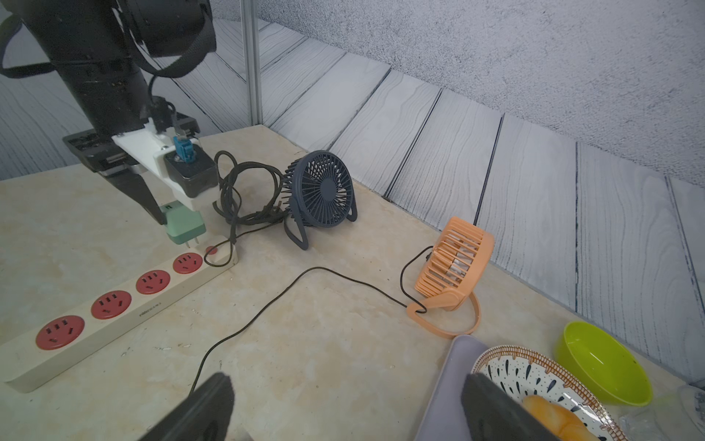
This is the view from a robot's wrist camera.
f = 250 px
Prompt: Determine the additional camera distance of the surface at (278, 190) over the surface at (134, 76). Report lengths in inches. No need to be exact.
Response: Approximately 10 inches

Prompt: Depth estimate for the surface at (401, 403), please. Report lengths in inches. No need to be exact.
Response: Approximately 12 inches

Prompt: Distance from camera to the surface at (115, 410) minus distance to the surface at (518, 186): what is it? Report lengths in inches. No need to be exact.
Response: Approximately -8 inches

